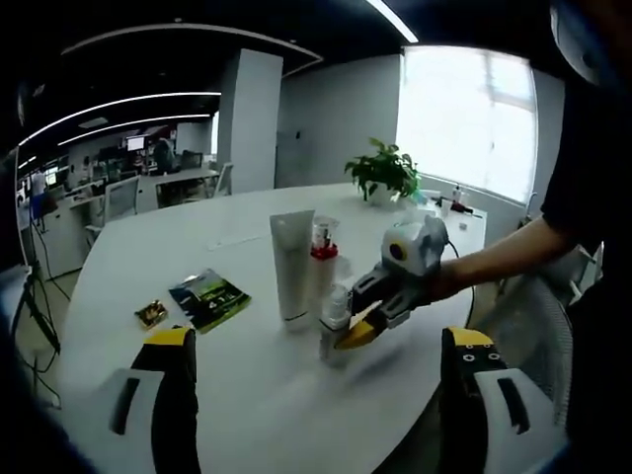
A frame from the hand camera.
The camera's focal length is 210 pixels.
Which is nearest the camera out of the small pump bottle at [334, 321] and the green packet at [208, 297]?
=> the small pump bottle
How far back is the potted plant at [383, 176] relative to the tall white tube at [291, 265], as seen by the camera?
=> 74.2 cm
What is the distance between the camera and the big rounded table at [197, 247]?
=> 51.4 cm
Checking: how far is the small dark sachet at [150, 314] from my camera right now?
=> 26.2 cm
